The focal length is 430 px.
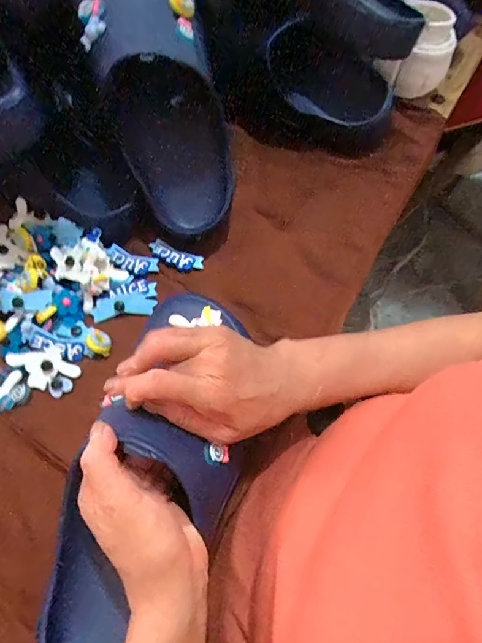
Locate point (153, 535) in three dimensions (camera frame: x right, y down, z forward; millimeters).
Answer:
(-49, 121, 241)

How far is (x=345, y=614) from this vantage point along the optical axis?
0.201 metres

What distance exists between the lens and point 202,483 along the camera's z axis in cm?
36.4

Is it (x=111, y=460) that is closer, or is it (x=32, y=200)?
(x=111, y=460)

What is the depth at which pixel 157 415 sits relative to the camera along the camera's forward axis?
0.962 feet

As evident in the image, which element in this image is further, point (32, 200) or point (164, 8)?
point (32, 200)

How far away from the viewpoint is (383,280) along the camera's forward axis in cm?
122.4

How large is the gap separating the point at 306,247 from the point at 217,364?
0.801ft

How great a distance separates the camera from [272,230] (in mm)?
491

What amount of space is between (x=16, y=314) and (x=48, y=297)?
34mm

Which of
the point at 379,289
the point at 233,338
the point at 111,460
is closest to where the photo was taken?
the point at 111,460

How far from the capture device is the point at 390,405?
283 mm

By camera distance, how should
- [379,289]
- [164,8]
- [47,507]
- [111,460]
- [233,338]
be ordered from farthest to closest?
1. [379,289]
2. [164,8]
3. [47,507]
4. [233,338]
5. [111,460]

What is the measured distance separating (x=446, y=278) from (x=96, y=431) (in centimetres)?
118.1

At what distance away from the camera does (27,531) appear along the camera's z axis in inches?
13.37

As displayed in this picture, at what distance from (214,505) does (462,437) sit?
0.725 ft

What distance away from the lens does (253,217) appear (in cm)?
49.2

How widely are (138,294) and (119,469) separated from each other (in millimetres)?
213

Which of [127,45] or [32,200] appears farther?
[32,200]

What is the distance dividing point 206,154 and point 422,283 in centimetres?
98.2

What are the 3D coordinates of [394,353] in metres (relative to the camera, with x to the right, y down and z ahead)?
(0.125, 0.026, 0.349)

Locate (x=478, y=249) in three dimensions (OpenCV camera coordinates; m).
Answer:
(0.664, -0.202, 1.200)

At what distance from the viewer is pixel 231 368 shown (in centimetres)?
28.8
